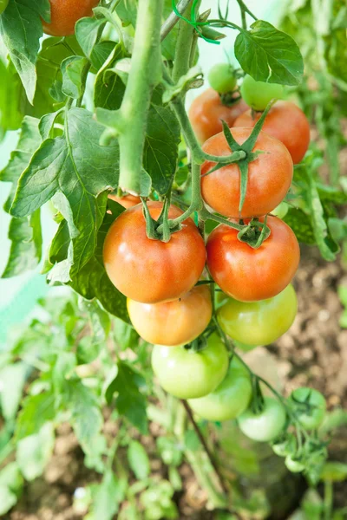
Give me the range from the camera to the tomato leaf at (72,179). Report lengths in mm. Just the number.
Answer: 477
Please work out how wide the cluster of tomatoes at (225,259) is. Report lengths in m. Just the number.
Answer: 0.140
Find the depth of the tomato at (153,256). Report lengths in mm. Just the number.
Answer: 482
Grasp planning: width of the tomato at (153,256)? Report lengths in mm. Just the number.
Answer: 66
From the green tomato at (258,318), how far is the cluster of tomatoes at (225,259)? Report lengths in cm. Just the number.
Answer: 8.8
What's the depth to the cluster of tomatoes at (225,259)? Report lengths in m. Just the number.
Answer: 0.509
